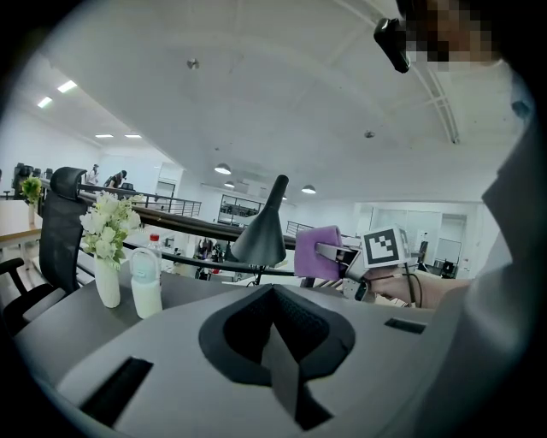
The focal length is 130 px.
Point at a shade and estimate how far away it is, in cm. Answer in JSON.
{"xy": [261, 236], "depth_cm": 30.7}
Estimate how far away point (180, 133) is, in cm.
250.2
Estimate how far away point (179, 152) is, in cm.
313.4
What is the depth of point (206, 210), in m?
6.45
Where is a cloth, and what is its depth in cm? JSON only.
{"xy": [307, 257], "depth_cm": 32.2}
